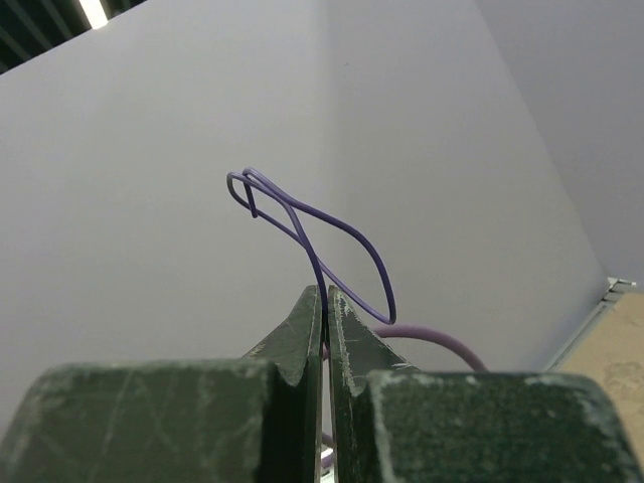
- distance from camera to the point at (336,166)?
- Roughly 65.3 cm
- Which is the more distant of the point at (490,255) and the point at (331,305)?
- The point at (490,255)
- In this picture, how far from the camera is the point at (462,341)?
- Roughly 76.6 cm
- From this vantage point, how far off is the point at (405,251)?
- Roughly 70.8 cm
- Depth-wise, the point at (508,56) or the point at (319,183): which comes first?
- The point at (319,183)
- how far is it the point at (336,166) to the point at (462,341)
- Roughly 41.6 cm
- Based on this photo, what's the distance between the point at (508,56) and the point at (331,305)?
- Roughly 80.5 cm
